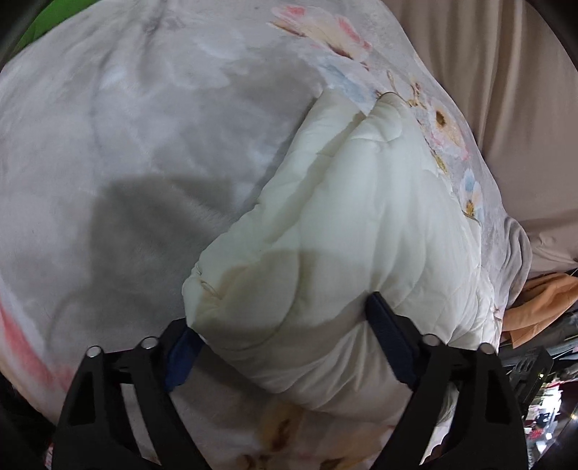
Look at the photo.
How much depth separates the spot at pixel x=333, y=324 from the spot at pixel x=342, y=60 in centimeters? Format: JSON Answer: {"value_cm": 14.9}
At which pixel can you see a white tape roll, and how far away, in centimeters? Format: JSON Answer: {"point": null, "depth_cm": null}
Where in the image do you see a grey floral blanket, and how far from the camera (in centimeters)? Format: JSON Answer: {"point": [126, 152], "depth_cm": 10.2}
